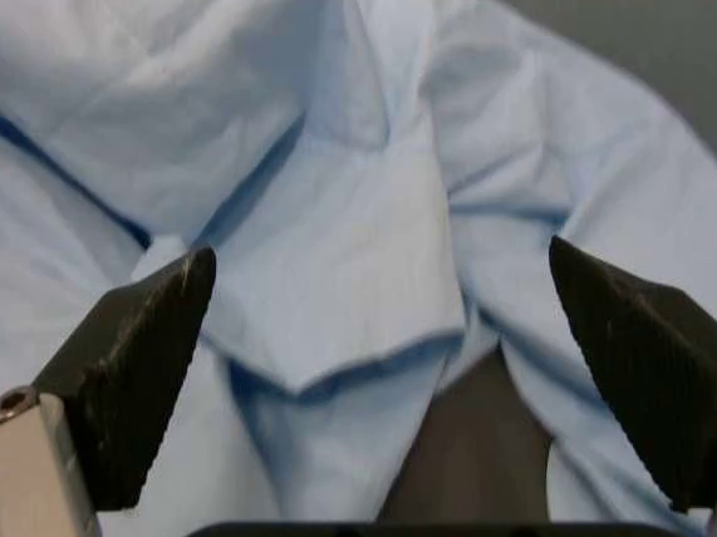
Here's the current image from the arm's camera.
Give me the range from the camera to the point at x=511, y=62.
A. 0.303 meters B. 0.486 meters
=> A
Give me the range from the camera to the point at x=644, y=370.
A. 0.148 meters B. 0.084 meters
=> B
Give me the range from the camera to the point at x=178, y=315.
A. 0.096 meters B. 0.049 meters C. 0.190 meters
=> A
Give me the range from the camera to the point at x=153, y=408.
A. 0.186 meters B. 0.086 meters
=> B
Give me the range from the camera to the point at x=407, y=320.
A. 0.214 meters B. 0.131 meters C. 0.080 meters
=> A
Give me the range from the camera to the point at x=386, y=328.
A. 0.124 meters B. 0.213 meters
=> B
